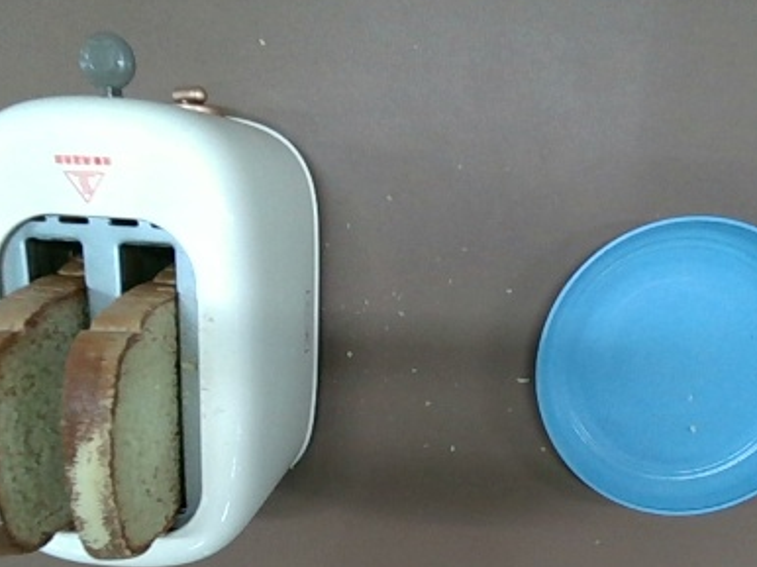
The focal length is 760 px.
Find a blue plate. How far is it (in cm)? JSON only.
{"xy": [691, 358], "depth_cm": 50.9}
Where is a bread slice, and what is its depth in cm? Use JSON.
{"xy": [120, 422], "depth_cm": 29.3}
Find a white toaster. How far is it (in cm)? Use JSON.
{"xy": [128, 185], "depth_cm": 32.6}
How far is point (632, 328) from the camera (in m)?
0.504
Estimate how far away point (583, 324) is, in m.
0.501
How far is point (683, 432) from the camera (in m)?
0.521
